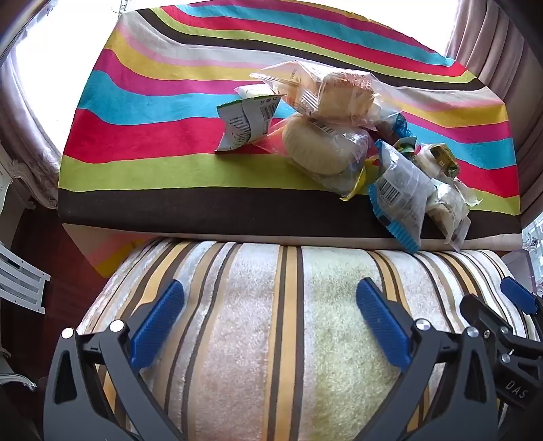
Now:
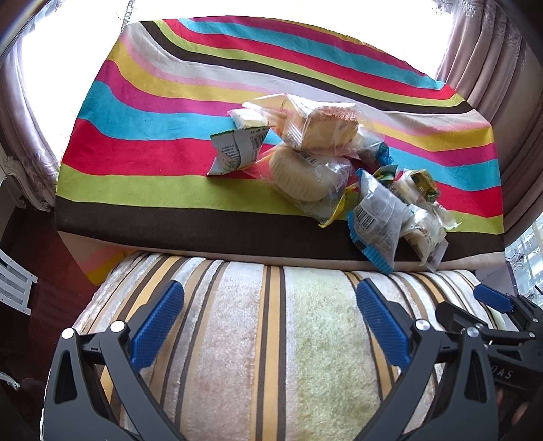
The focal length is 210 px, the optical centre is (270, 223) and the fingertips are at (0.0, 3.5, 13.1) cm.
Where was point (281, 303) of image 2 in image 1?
[299, 289]
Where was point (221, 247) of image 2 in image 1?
[234, 228]
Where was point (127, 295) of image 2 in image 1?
[134, 285]
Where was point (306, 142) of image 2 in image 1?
[321, 109]
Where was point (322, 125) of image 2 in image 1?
[338, 92]
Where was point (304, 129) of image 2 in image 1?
[319, 94]
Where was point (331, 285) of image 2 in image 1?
[354, 266]
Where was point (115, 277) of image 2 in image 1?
[123, 268]
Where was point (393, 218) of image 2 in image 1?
[418, 191]
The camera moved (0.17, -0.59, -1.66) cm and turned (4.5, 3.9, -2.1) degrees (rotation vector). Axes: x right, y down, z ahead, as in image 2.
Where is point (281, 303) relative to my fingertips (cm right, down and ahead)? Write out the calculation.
Match in image 1: (299, 289)
Lens distortion: small
Corrected for the turn = (299, 289) rotated by (-4.5, -3.9, 2.1) degrees = (282, 308)
Parallax in y = 308 - 303 = 5 px, too small to triangulate
Estimated depth ~ 12.5 cm
Right of the camera ~ 0.7 cm
Down from the camera ~ 5.0 cm
Offset = (right, down, depth) - fingertips = (0.7, 5.0, 12.5) - (0.0, 3.5, 13.1) = (0.7, 1.5, -0.6) cm
Would closing now pinch that exact spot? maybe
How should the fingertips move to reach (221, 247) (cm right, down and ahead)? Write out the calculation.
Match in image 1: (234, 228)
Lens distortion: small
Corrected for the turn = (234, 228) rotated by (-4.5, -3.9, 2.1) degrees = (218, 243)
Parallax in y = 243 - 247 = -4 px, too small to triangulate
Estimated depth ~ 17.5 cm
Right of the camera ~ -4.2 cm
Down from the camera ~ 2.1 cm
Offset = (right, down, depth) - fingertips = (-4.2, 2.1, 17.5) - (0.0, 3.5, 13.1) = (-4.2, -1.4, 4.4) cm
Would closing now pinch that exact spot? no
